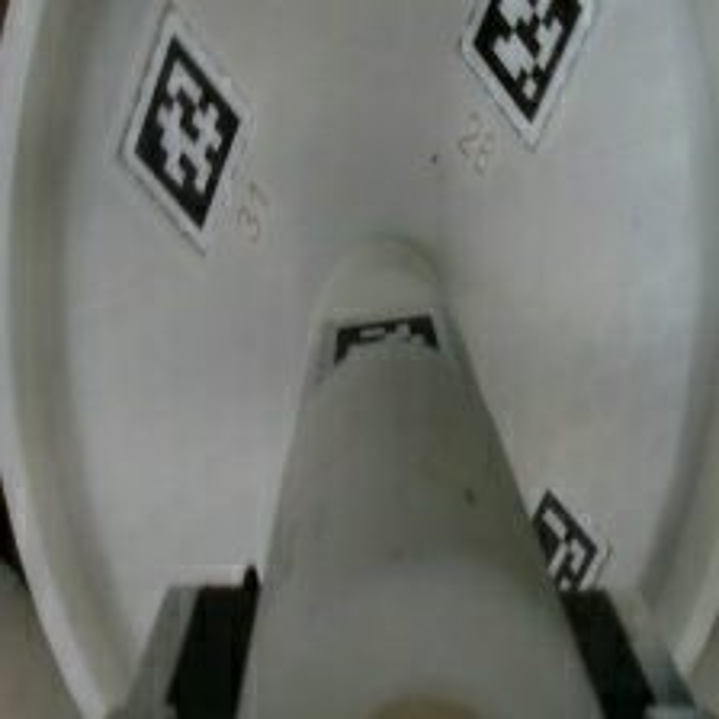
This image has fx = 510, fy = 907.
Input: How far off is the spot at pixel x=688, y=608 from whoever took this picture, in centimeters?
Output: Approximately 14.9 centimeters.
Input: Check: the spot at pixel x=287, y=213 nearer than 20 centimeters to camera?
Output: Yes.
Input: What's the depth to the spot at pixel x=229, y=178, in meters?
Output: Approximately 0.135 meters.
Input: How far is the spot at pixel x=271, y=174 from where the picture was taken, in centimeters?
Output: Approximately 13.5 centimeters.
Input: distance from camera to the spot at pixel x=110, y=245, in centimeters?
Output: Approximately 13.7 centimeters.
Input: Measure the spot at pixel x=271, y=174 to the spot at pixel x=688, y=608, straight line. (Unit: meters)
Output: Approximately 0.139 meters.
